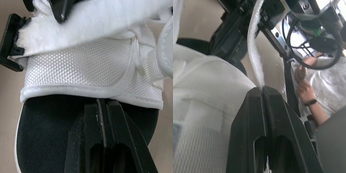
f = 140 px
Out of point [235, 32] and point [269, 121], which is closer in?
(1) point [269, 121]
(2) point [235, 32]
1
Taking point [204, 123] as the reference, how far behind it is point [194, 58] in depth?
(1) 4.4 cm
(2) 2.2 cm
2
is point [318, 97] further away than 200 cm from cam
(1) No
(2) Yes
1
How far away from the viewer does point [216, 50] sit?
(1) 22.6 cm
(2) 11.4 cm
2
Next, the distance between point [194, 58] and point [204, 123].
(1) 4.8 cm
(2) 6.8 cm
1
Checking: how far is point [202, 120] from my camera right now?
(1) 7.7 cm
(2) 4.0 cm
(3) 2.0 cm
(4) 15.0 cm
1
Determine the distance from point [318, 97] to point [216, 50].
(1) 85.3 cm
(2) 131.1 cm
1
